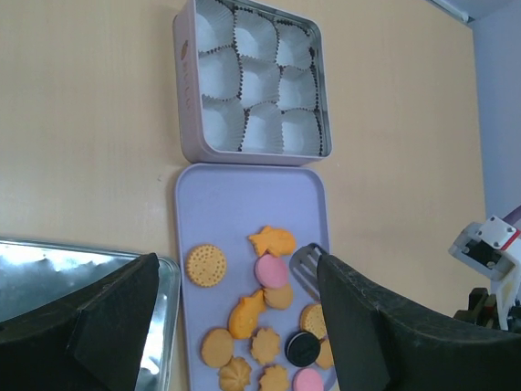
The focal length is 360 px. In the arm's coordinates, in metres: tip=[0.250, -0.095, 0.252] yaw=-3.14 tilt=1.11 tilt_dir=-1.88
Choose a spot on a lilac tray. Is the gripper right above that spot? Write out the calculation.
Lilac tray: at (231, 194)
Spot straight below the gripper: (114, 266)
Gap right in the picture ≈ 0.133 m
Gap up in the picture ≈ 0.089 m
Picture right, in the arm's axes = (cos(yaw), sin(yaw)) = (cos(-3.14), sin(-3.14)) = (-1.000, -0.002)
Picture up, in the arm's axes = (-sin(yaw), cos(yaw)) = (0.002, -1.000)
Move = gap right × picture right + gap up × picture up = 0.133 × (-1.000, -0.002) + 0.089 × (0.002, -1.000) = (-0.133, -0.089) m
Goal = tip + move = (0.250, -0.095) + (-0.133, -0.089) = (0.117, -0.184) m
Distance to move = √((-0.133)² + (-0.089)²) = 0.160 m
Lined up (within 0.02 m)? 0.160 ≥ 0.02, so no
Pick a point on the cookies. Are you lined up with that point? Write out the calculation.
Cookies: at (247, 312)
Spot straight below the gripper: (114, 266)
Gap right in the picture ≈ 0.150 m
Gap up in the picture ≈ -0.053 m
Picture right, in the arm's axes = (cos(yaw), sin(yaw)) = (cos(-3.14), sin(-3.14)) = (-1.000, -0.002)
Picture up, in the arm's axes = (-sin(yaw), cos(yaw)) = (0.002, -1.000)
Move = gap right × picture right + gap up × picture up = 0.150 × (-1.000, -0.002) + (-0.053) × (0.002, -1.000) = (-0.150, 0.053) m
Goal = tip + move = (0.250, -0.095) + (-0.150, 0.053) = (0.100, -0.042) m
Distance to move = √((-0.150)² + 0.053²) = 0.159 m
Lined up (within 0.02 m)? 0.159 ≥ 0.02, so no
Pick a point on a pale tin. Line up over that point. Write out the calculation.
Pale tin: at (181, 79)
Spot straight below the gripper: (114, 266)
Gap right in the picture ≈ 0.058 m
Gap up in the picture ≈ 0.210 m
Picture right, in the arm's axes = (cos(yaw), sin(yaw)) = (cos(-3.14), sin(-3.14)) = (-1.000, -0.002)
Picture up, in the arm's axes = (-sin(yaw), cos(yaw)) = (0.002, -1.000)
Move = gap right × picture right + gap up × picture up = 0.058 × (-1.000, -0.002) + 0.210 × (0.002, -1.000) = (-0.058, -0.210) m
Goal = tip + move = (0.250, -0.095) + (-0.058, -0.210) = (0.192, -0.305) m
Distance to move = √((-0.058)² + (-0.210)²) = 0.218 m
Lined up before moving (within 0.02 m)? 0.218 ≥ 0.02, so no
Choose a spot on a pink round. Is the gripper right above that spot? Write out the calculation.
Pink round: at (272, 269)
Spot straight below the gripper: (114, 266)
Gap right in the picture ≈ 0.185 m
Gap up in the picture ≈ -0.003 m
Picture right, in the arm's axes = (cos(yaw), sin(yaw)) = (cos(-3.14), sin(-3.14)) = (-1.000, -0.002)
Picture up, in the arm's axes = (-sin(yaw), cos(yaw)) = (0.002, -1.000)
Move = gap right × picture right + gap up × picture up = 0.185 × (-1.000, -0.002) + (-0.003) × (0.002, -1.000) = (-0.185, 0.003) m
Goal = tip + move = (0.250, -0.095) + (-0.185, 0.003) = (0.065, -0.092) m
Distance to move = √((-0.185)² + 0.003²) = 0.185 m
Lined up (within 0.02 m)? 0.185 ≥ 0.02, so no
